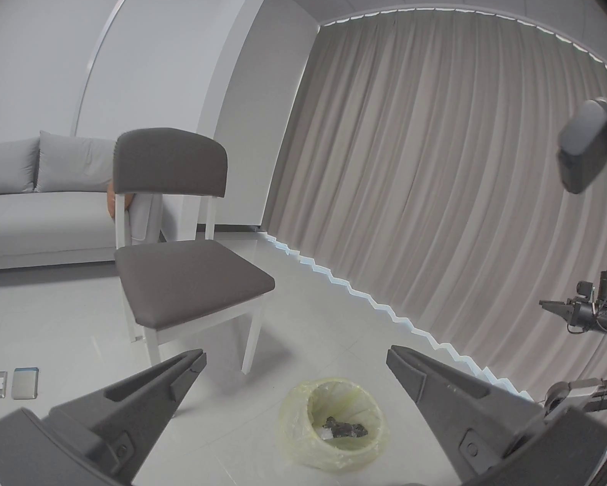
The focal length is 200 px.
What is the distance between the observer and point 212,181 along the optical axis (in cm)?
65.3

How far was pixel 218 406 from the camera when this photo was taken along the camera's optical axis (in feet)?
1.660

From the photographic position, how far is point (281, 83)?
1905 millimetres

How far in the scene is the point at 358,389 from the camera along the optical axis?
1.648 feet

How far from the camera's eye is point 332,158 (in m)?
1.809

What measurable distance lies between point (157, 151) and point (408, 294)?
1.668 m

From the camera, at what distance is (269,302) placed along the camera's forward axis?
46.95 inches

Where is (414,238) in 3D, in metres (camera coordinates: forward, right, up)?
(1.402, 0.842, 0.042)

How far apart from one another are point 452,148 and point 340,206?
3.424 feet

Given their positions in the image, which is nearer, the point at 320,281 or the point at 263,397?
the point at 263,397

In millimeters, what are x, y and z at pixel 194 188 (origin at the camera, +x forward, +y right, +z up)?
(606, -366, 188)

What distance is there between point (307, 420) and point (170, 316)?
15.41 inches

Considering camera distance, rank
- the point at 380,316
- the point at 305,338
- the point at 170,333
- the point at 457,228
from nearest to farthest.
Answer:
1. the point at 170,333
2. the point at 305,338
3. the point at 457,228
4. the point at 380,316

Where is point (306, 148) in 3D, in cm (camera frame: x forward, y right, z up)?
(199.9, 4.3, 99.4)

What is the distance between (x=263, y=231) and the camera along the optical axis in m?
2.505

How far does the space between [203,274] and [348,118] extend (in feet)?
6.203

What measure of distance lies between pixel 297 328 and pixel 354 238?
96.3 centimetres

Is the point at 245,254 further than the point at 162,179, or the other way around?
the point at 245,254

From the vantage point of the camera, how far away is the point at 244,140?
1.899m

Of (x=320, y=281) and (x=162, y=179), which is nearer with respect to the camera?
(x=162, y=179)

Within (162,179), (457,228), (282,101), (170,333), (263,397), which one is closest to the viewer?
(170,333)

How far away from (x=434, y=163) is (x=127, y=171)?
1722 millimetres

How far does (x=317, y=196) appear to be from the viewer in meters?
1.957
